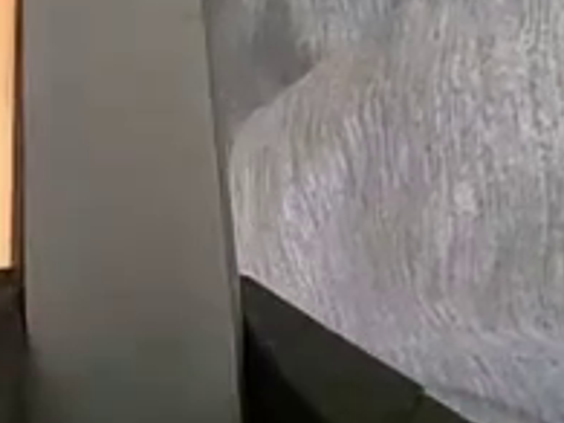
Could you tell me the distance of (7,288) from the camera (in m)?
0.094

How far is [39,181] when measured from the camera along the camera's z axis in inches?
3.57

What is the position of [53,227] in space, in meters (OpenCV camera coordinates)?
(-0.022, 0.002, 0.090)

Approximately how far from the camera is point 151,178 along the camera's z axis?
0.310 feet

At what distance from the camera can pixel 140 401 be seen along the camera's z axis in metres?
0.087

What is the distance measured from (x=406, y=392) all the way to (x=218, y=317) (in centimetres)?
1.9

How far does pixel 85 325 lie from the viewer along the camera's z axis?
88 millimetres

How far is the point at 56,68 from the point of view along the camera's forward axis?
9.4 centimetres

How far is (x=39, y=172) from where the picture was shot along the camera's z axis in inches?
3.58

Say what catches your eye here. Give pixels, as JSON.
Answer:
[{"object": "hanger", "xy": [102, 13]}]

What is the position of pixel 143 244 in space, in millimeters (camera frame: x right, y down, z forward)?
(-14, 3, 92)

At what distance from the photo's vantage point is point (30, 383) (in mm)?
84
